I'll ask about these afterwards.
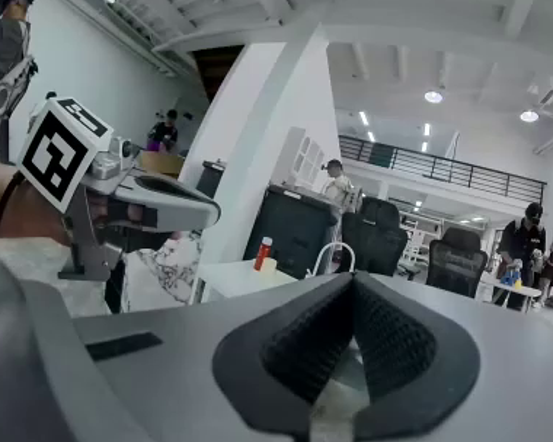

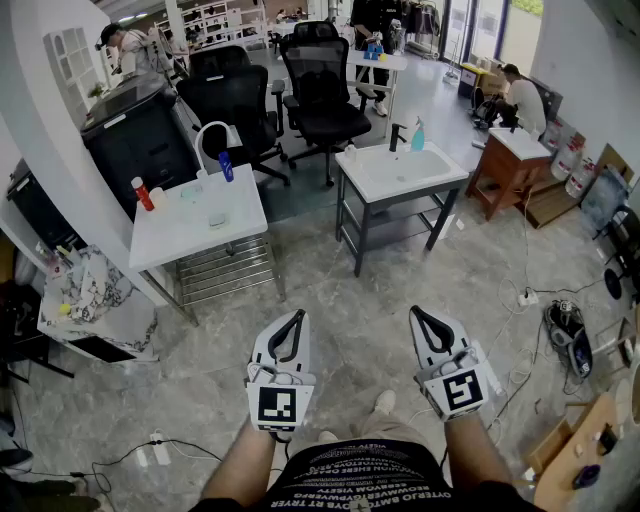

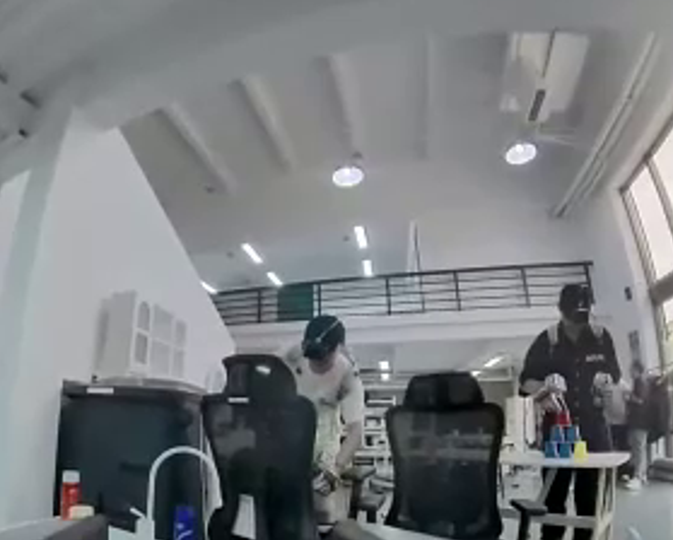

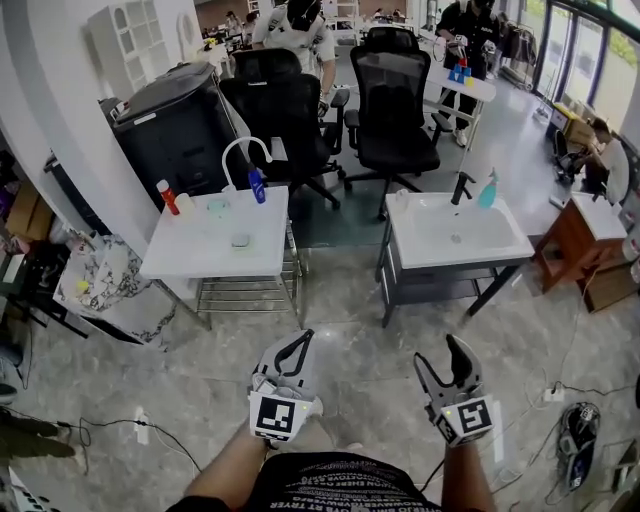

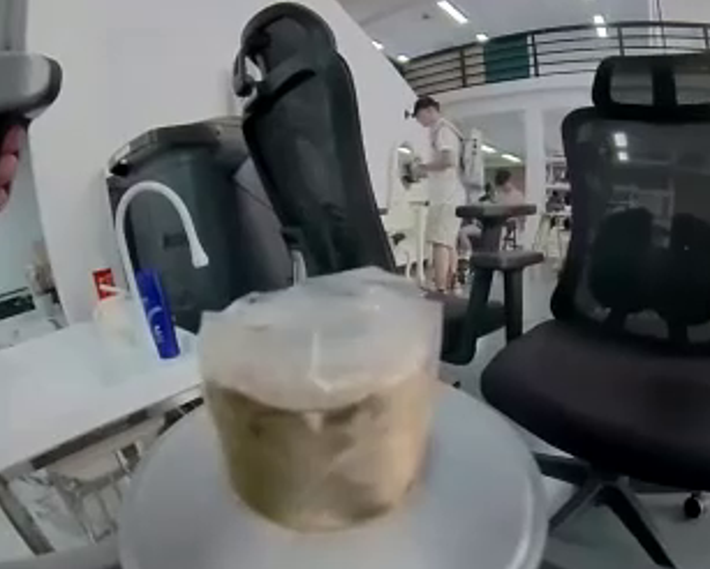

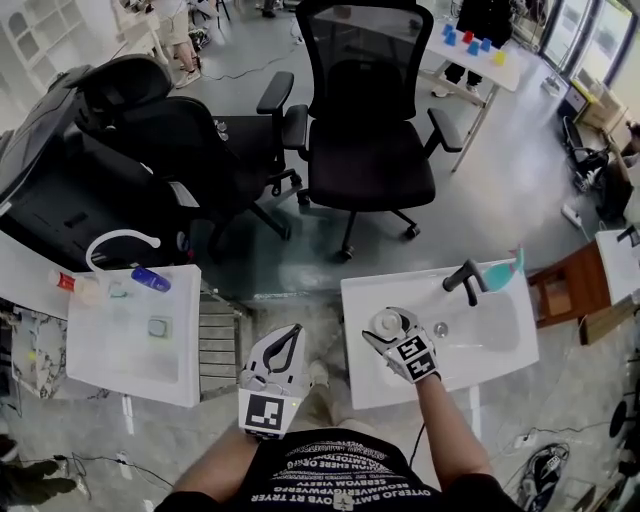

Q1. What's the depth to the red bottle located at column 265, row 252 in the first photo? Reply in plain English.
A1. The red bottle located at column 265, row 252 in the first photo sits about 4.8 feet away.

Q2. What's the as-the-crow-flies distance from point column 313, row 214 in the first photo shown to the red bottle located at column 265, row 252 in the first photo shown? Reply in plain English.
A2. Looks like 1.4 feet.

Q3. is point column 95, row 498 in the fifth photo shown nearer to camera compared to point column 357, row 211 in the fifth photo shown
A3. No.

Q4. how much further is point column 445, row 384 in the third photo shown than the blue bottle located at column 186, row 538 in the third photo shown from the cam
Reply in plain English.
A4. 3.0 feet farther.

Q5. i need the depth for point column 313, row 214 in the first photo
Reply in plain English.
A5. The depth is 5.1 feet.

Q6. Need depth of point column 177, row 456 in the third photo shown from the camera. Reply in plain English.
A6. 3.9 feet, roughly.

